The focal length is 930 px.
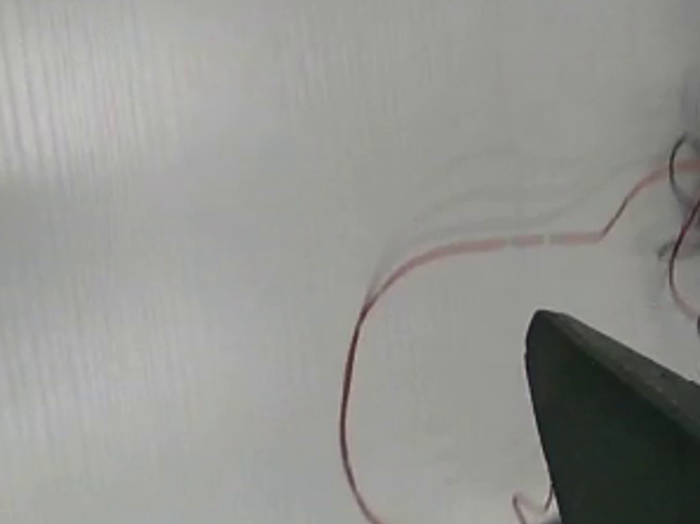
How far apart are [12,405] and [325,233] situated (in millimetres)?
124

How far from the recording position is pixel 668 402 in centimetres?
10.6

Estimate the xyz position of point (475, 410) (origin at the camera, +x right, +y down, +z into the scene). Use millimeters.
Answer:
(49, 62, 392)

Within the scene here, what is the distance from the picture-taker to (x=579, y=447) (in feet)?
0.430

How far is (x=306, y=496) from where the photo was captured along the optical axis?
35.2cm

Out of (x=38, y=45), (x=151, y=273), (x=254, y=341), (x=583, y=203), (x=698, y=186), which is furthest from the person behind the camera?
(x=698, y=186)

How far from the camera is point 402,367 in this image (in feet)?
1.203

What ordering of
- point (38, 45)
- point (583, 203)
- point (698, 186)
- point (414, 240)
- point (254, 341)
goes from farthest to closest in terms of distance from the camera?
point (698, 186) > point (583, 203) > point (414, 240) > point (254, 341) > point (38, 45)

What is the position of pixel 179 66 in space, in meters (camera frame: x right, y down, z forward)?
(-0.057, -0.063, 0.292)

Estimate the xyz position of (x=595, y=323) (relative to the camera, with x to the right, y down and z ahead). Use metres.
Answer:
(0.106, 0.027, 0.422)

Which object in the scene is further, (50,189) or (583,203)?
(583,203)

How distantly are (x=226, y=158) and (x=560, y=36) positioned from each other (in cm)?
15.7

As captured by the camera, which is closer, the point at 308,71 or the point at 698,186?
the point at 308,71

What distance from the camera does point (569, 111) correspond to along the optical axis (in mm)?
390

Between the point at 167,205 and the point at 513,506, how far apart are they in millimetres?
217

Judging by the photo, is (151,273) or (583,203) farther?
(583,203)

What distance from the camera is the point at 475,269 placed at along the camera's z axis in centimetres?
37.8

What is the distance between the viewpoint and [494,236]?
380 mm

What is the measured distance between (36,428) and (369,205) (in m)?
0.142

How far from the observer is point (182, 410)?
1.034ft

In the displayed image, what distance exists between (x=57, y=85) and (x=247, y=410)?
5.23 inches

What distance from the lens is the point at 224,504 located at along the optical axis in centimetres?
33.2

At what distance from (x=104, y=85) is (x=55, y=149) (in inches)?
1.00
